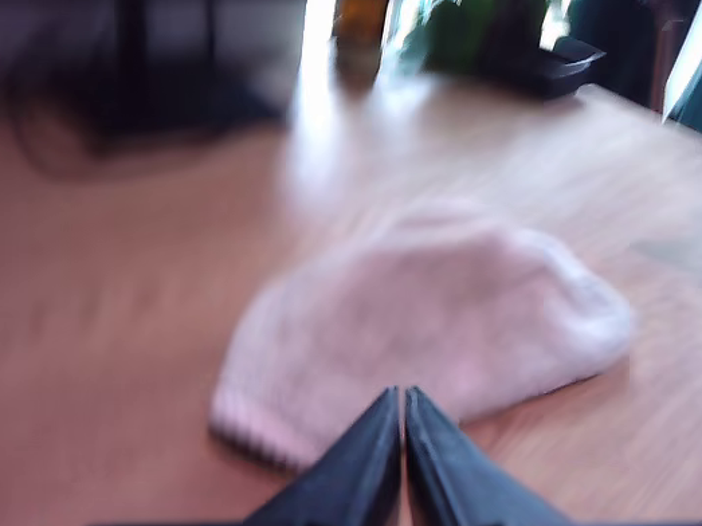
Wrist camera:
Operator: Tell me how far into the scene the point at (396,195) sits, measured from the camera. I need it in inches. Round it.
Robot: 19 in
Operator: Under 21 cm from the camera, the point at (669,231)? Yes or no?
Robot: No
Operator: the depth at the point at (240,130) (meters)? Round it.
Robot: 0.53 m
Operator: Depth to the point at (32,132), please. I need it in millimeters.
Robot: 470 mm
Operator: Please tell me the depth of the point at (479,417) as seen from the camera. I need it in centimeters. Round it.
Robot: 30 cm
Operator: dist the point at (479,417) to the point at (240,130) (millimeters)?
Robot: 337 mm
